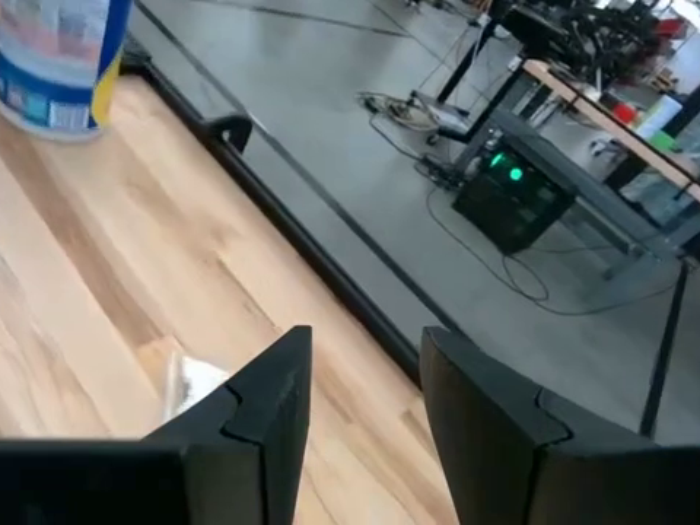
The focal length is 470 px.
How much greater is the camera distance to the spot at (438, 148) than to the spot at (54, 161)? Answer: Roughly 3.03 metres.
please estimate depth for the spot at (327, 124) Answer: Approximately 2.95 metres.
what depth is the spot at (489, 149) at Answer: Looks like 2.86 metres.
